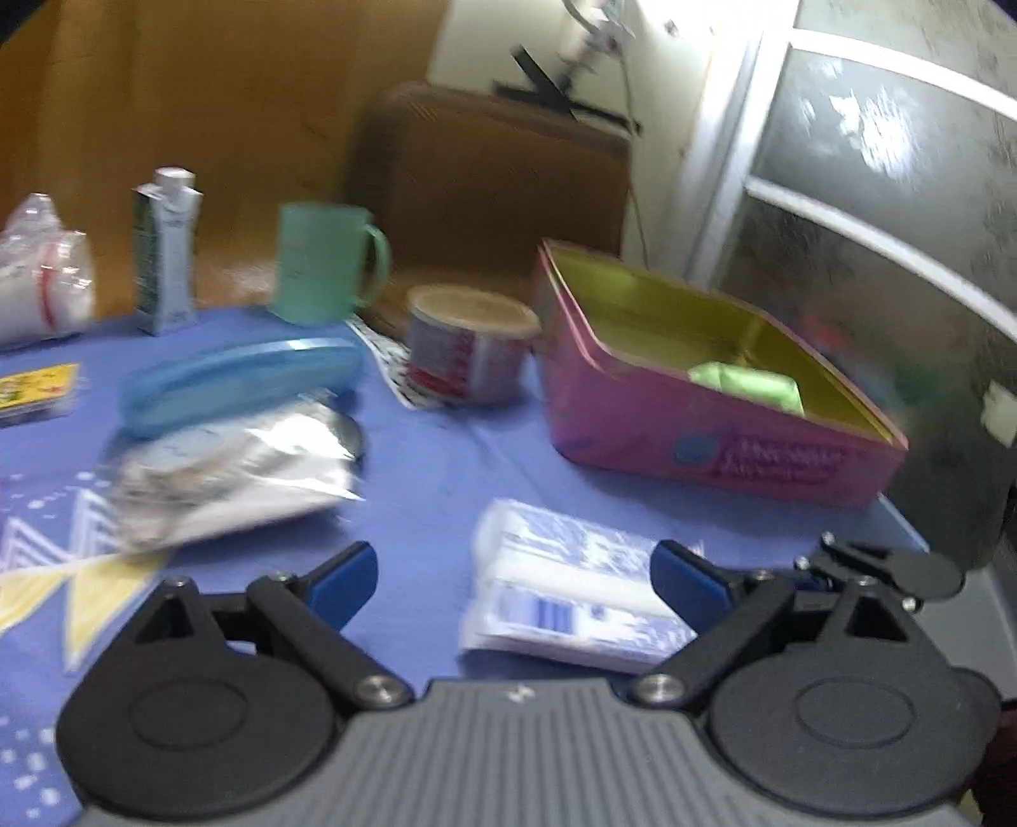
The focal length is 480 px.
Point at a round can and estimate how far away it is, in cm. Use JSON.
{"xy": [471, 344], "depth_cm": 27.7}
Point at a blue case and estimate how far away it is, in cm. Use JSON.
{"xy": [241, 381], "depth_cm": 20.6}
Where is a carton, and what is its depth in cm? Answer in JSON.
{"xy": [165, 249], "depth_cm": 26.8}
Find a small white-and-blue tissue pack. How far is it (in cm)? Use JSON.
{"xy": [559, 592], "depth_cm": 17.5}
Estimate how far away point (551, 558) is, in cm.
18.9
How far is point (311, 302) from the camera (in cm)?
36.2
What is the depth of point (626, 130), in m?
0.53
